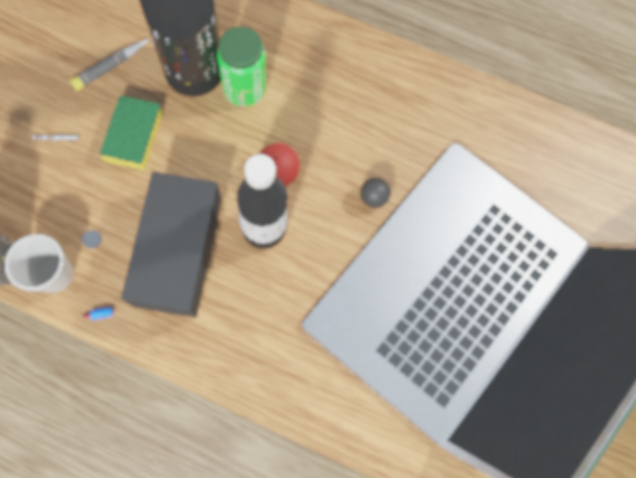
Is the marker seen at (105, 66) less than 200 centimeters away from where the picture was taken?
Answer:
yes
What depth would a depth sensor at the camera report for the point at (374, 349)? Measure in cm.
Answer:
85
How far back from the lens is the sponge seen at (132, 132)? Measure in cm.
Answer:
89
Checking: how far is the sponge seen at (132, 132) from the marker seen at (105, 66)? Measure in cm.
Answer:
12
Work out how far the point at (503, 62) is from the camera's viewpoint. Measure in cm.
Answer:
191
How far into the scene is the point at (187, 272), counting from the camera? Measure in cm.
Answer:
80
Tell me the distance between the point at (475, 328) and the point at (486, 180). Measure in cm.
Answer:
21
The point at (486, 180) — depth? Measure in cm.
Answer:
92
